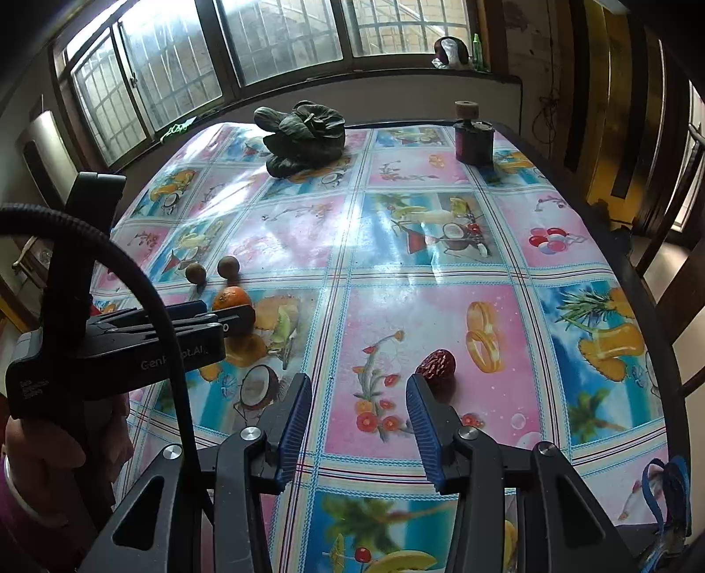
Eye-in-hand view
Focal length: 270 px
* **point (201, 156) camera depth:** 41.6 centimeters.
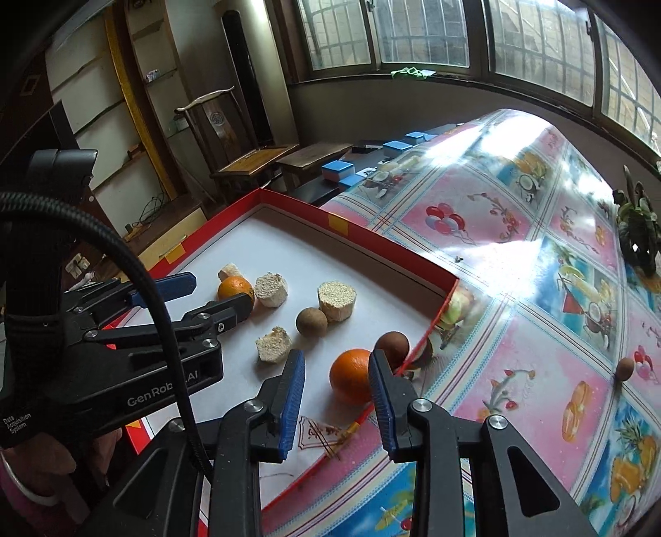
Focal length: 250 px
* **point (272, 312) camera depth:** 20.8 centimeters.
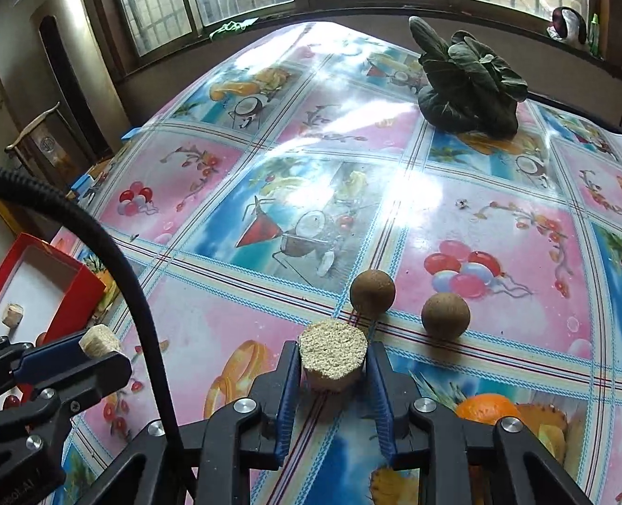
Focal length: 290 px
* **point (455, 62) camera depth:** 22.7 centimeters.
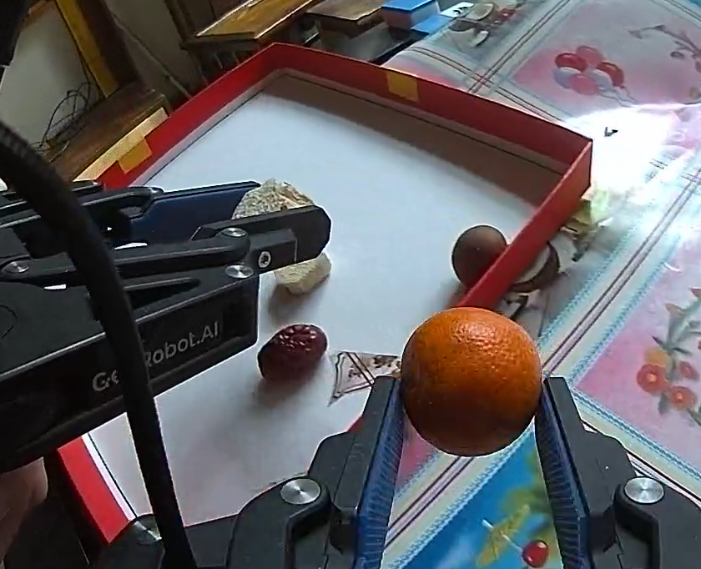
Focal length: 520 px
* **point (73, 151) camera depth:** 161.2 centimeters.
